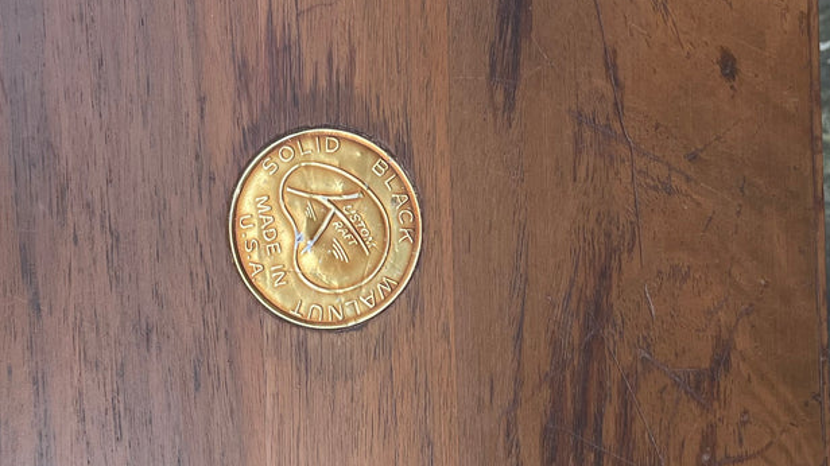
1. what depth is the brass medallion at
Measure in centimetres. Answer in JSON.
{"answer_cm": 27.4}
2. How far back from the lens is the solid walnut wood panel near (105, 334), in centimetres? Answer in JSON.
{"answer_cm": 26.8}
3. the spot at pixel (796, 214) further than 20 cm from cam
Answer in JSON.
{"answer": true}
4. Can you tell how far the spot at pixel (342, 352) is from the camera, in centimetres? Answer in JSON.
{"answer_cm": 27.6}
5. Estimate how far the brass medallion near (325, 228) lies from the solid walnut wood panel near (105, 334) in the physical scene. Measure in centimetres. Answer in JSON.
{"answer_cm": 3.9}
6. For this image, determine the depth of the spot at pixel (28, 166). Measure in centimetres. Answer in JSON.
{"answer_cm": 26.6}
